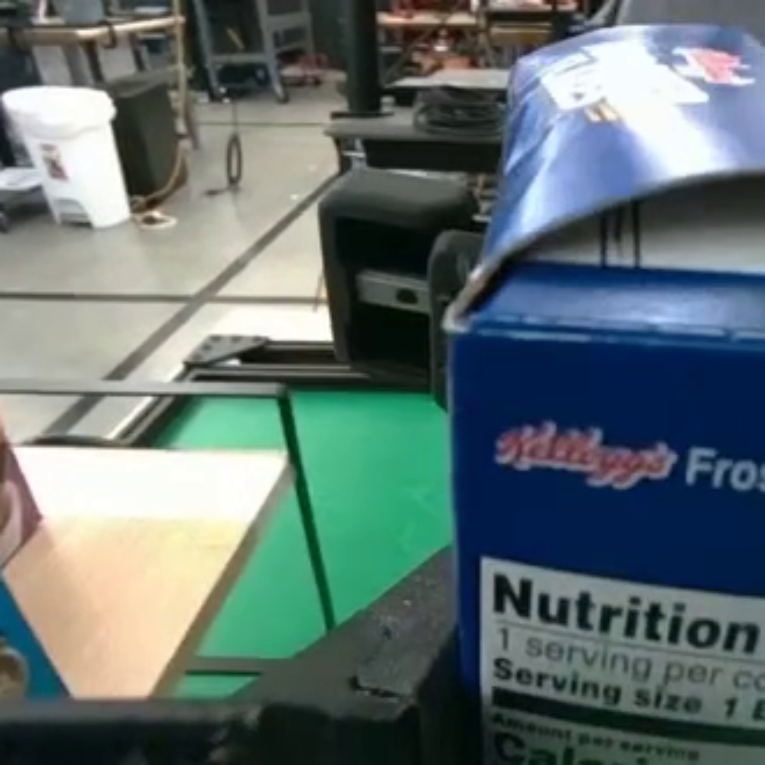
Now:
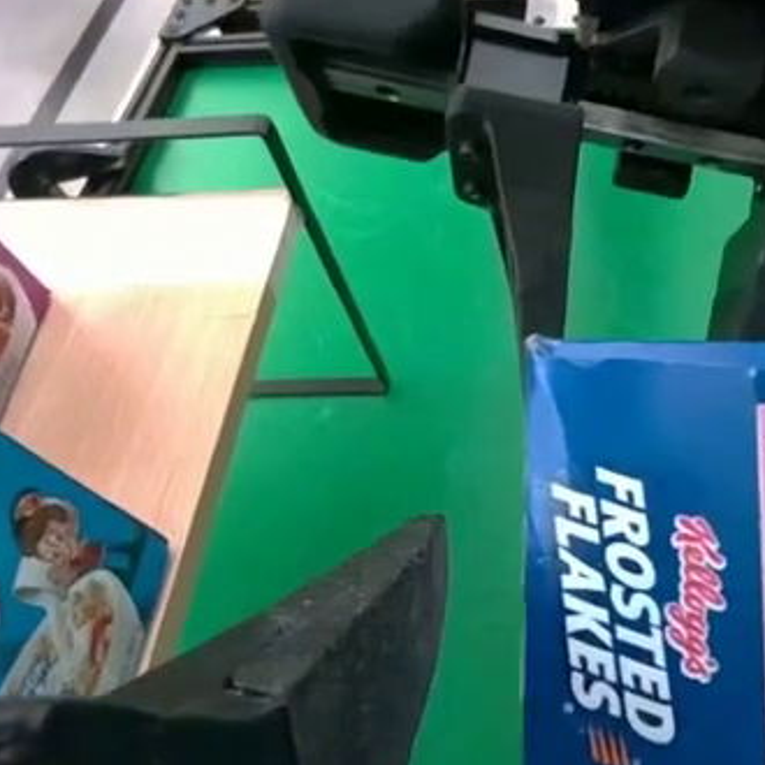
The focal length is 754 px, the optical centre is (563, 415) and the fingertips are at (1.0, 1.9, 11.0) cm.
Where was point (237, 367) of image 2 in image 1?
[209, 590]
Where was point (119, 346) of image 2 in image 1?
[97, 566]
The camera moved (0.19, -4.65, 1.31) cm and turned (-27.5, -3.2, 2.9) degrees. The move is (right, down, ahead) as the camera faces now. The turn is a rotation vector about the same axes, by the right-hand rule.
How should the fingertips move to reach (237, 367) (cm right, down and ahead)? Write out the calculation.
Same point in image 1: (209, 590)
Lens distortion: small
Corrected for the turn = (209, 590) rotated by (27.5, 3.2, -2.9) degrees = (259, 238)
Shift in y = 238 - 367 = -129 px
Pixels from centre = 238 - 415 = -177 px
Depth = (focal length × move down - pixels from centre × move ahead) / shift = (754 × (-4.65) - (-177) × 1.31) / (-129) = (-3506.1 - (-231.87)) / (-129) = -3274.23 / (-129) = 25.4 cm
Right of the camera = (x - centre x) × depth / focal length = (237 - 563) × 25.4 / 754 = -11.0 cm
Down from the camera = (y - centre y) × depth / focal length = (367 - 415) × 25.4 / 754 = -1.6 cm
From the fingertips = (right, down, depth) - fingertips = (-11.0, -1.6, 25.4) - (1.0, 1.9, 11.0) = (-12.0, -3.5, 14.4) cm
Is that point where the fingertips would close? no
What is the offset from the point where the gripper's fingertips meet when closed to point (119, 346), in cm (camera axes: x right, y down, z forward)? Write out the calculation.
Same point in image 1: (97, 566)
Lens distortion: small
Corrected for the turn = (97, 566) rotated by (27.5, 3.2, -2.9) degrees = (147, 220)
Shift in y = 220 - 346 = -126 px
Pixels from centre = 220 - 415 = -195 px
Depth = (focal length × move down - pixels from centre × move ahead) / shift = (754 × (-4.65) - (-195) × 1.31) / (-126) = (-3506.1 - (-255.45)) / (-126) = -3250.65 / (-126) = 25.8 cm
Right of the camera ≈ -15.3 cm
Down from the camera ≈ -2.4 cm
From the fingertips = (right, down, depth) - fingertips = (-15.3, -2.4, 25.8) - (1.0, 1.9, 11.0) = (-16.3, -4.3, 14.8) cm
Is that point where the fingertips would close? no
